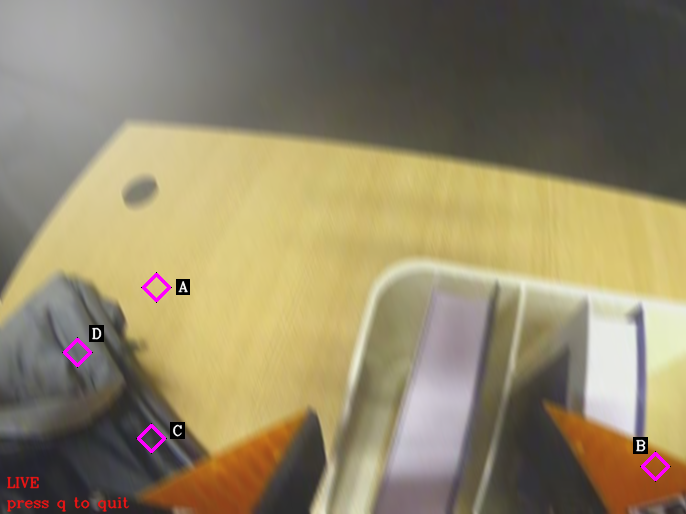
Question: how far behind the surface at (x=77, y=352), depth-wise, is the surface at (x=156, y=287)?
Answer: 95 mm

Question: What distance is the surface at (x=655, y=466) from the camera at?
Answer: 82 mm

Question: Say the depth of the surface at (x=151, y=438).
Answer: 352 mm

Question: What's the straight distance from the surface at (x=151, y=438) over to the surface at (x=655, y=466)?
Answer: 405 mm

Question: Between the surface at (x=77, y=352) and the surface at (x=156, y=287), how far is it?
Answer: 136 mm

